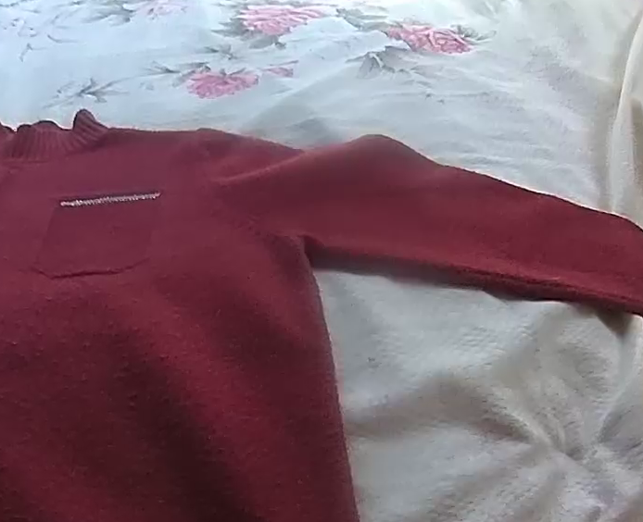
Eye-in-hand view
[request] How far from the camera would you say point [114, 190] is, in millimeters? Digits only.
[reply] 448
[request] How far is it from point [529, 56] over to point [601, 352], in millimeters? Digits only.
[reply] 538
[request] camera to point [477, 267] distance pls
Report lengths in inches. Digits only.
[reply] 15.5
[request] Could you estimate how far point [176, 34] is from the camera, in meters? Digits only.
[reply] 0.735
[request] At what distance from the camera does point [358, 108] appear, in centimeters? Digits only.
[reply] 56.6
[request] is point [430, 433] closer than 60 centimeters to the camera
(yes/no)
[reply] Yes
